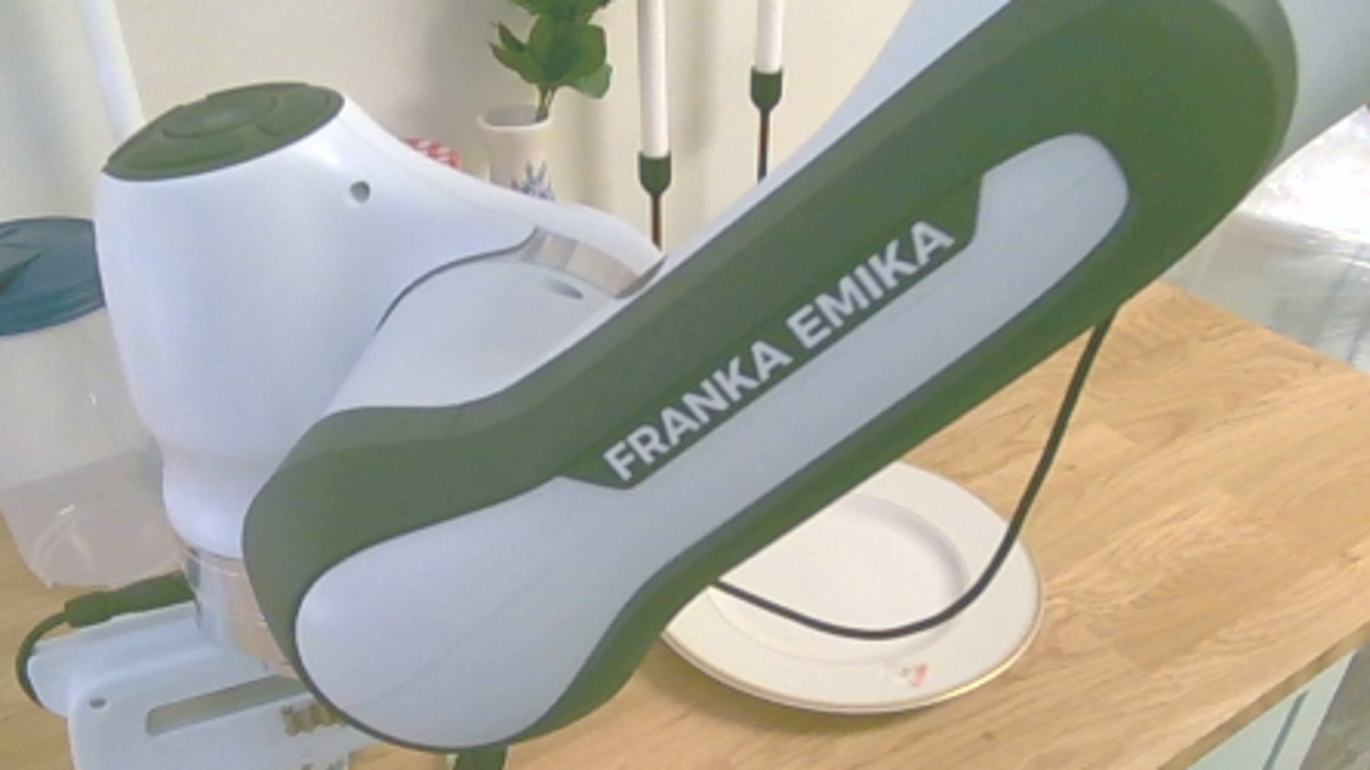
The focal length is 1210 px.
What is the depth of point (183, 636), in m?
0.43
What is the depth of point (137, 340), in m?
0.35
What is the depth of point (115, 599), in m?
0.42
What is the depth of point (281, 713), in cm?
45.8
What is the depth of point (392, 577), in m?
0.27
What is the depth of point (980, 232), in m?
0.23
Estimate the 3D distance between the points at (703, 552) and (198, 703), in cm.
25.6
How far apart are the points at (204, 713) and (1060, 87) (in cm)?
36.1
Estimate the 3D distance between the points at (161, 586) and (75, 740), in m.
0.06
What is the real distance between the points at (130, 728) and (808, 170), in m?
0.33
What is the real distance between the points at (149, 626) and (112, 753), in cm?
5.0
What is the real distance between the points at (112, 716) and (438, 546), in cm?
22.6
